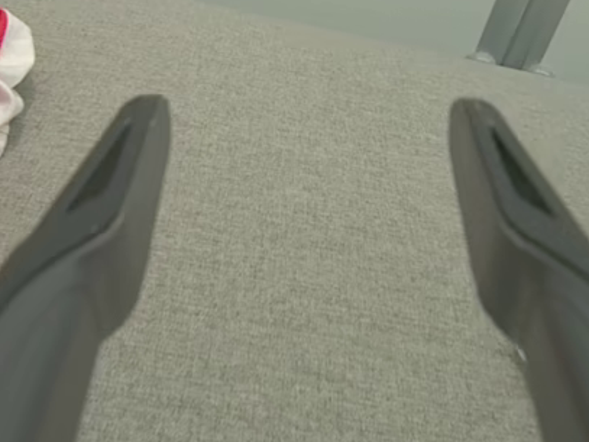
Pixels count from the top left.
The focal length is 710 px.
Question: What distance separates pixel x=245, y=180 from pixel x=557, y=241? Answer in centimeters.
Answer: 22.2 centimetres

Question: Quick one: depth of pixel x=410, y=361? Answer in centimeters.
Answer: 24.9 centimetres

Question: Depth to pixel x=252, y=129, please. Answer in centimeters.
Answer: 32.5 centimetres

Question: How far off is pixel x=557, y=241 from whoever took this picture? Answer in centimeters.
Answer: 8.1 centimetres

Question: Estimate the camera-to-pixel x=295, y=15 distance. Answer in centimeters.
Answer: 73.4 centimetres

